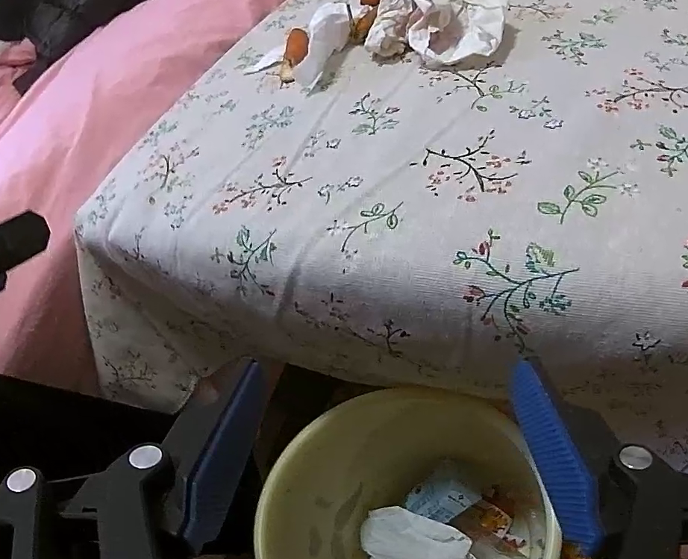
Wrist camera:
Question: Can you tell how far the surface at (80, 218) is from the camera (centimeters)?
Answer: It's 32.0 centimeters away.

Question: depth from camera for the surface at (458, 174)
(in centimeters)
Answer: It's 20.3 centimeters away.

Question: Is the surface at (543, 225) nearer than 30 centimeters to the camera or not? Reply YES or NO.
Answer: YES

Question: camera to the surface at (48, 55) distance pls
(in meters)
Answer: The camera is 0.792 meters from the surface at (48, 55).

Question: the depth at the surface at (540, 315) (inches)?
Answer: Looks like 6.1 inches.

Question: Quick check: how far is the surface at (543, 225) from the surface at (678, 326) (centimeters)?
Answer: Approximately 6.6 centimeters.

